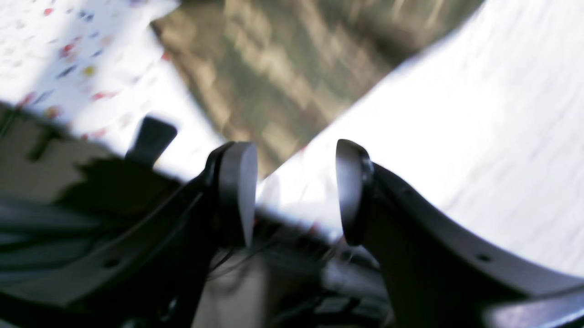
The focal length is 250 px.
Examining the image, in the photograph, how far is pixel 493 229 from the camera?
22.3cm

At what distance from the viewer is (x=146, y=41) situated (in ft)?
0.785

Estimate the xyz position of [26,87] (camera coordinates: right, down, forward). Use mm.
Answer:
(-241, -69, 220)

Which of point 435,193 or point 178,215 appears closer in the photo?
point 178,215

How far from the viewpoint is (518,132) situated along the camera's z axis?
243mm

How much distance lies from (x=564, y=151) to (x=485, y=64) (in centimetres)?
11.4

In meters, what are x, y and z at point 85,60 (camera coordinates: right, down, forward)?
(-0.195, -0.096, 0.230)

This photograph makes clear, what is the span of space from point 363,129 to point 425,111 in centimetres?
6.7

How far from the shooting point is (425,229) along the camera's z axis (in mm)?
61

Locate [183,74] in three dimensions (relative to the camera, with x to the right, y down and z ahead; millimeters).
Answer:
(-105, -85, 236)

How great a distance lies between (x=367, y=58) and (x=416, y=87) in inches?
2.23

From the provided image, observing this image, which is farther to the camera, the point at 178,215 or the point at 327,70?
the point at 327,70

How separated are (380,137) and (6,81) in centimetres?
34.4

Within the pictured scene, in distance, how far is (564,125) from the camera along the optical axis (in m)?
0.245

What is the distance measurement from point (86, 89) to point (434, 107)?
328mm

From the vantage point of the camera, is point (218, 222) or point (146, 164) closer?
point (218, 222)

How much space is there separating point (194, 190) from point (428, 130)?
0.756 feet

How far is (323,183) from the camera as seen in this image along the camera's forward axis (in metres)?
0.222

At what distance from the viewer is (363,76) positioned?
249mm

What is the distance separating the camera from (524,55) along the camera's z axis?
0.262 m

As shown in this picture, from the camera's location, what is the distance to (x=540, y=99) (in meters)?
0.251
